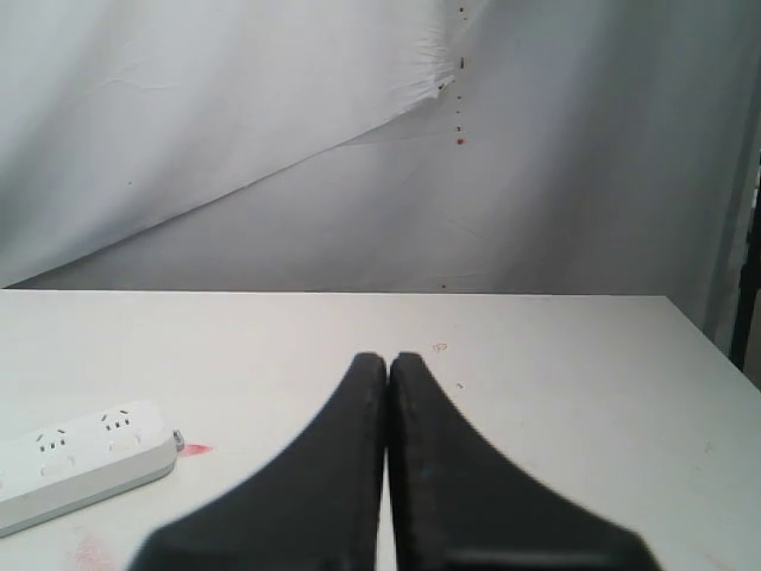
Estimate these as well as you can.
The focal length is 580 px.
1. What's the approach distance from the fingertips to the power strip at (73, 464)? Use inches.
~8.8 inches
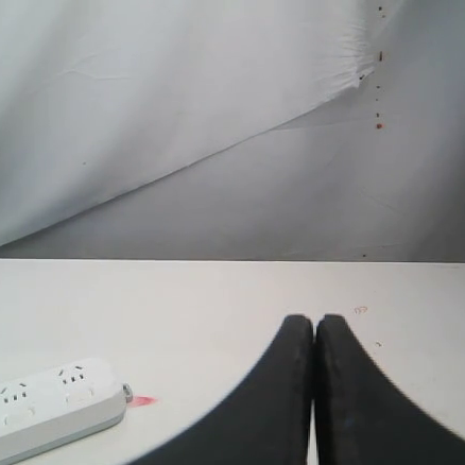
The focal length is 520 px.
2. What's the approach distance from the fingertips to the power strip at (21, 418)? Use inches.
~8.6 inches
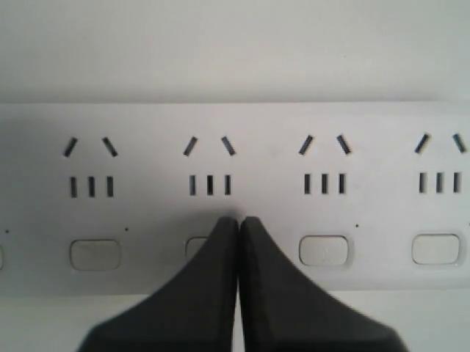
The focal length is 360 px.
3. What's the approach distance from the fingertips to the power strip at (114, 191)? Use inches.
~1.0 inches
